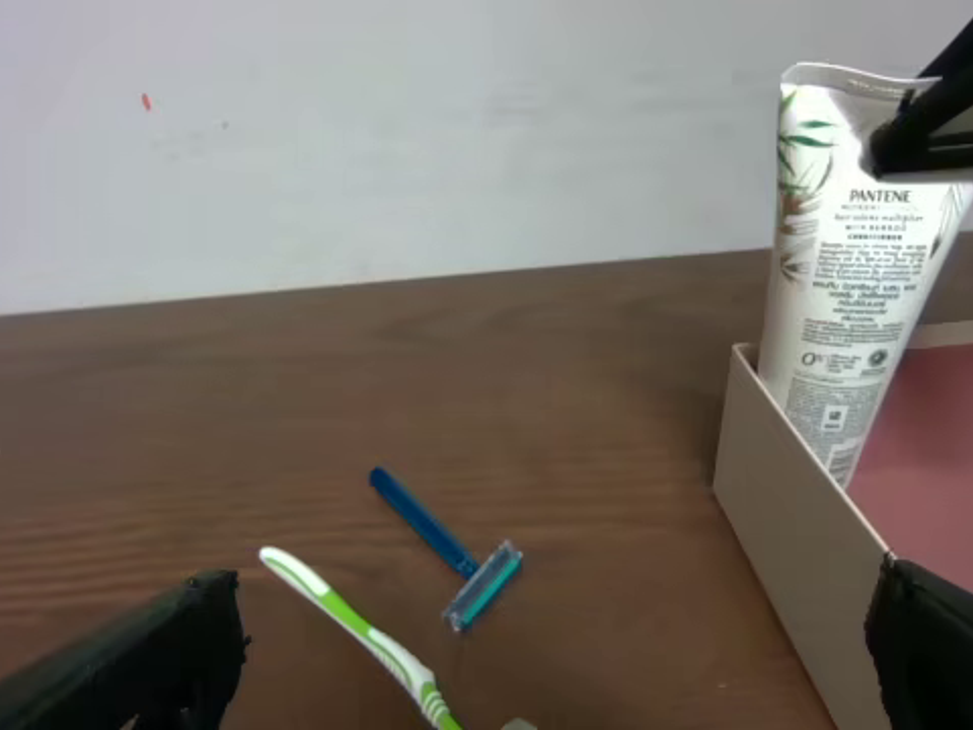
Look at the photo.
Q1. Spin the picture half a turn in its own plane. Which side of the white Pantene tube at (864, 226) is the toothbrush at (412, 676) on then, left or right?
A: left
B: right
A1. B

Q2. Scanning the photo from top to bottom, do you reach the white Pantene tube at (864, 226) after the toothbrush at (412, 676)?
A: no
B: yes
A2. A

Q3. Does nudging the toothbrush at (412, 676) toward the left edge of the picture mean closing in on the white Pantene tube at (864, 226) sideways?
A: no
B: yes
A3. A

